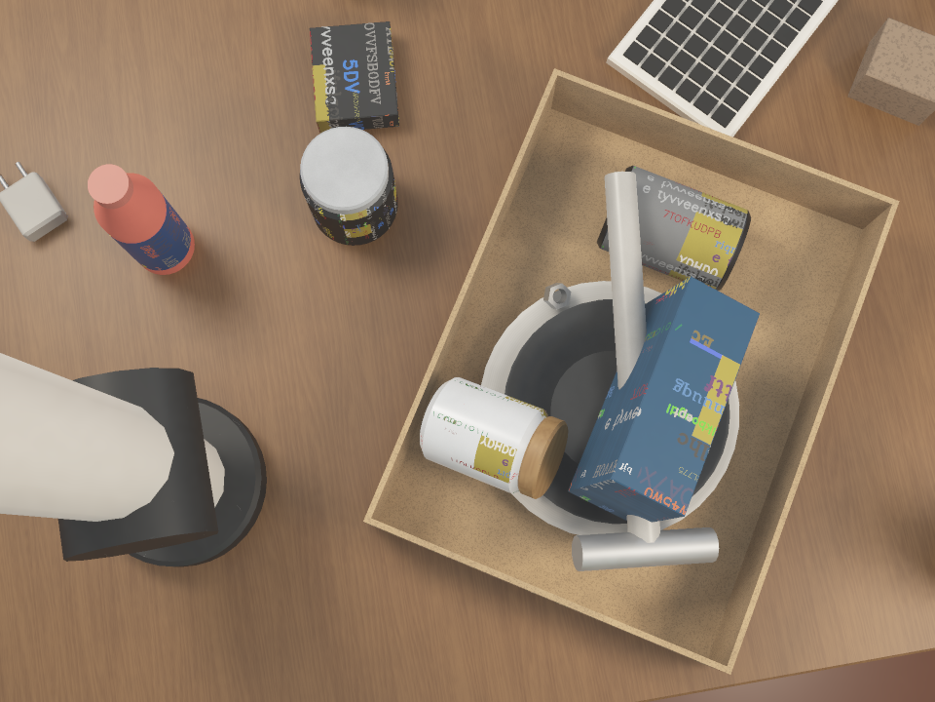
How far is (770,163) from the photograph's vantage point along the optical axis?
3.198 feet

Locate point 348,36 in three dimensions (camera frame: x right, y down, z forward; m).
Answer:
(-0.104, -0.274, 1.032)

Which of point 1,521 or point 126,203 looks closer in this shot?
point 126,203

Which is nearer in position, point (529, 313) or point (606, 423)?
point (606, 423)

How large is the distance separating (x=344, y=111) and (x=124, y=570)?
0.43 m

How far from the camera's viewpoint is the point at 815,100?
3.453 feet

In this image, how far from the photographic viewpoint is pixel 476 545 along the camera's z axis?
3.205ft

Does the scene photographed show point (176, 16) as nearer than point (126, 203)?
No

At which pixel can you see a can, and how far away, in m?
(686, 230), 0.951 m

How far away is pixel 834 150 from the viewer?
104.4cm

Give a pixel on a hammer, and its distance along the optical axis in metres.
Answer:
[628, 351], 0.916 metres

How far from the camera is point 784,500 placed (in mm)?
919

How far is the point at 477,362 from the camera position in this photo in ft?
3.30

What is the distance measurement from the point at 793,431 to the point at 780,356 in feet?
0.22

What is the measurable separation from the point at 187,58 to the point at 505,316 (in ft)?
1.21

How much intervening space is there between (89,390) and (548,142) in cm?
50.3

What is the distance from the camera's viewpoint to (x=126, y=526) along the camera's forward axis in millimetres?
769

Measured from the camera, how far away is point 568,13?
1.07 m

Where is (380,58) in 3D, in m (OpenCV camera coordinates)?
(-0.076, -0.253, 1.028)
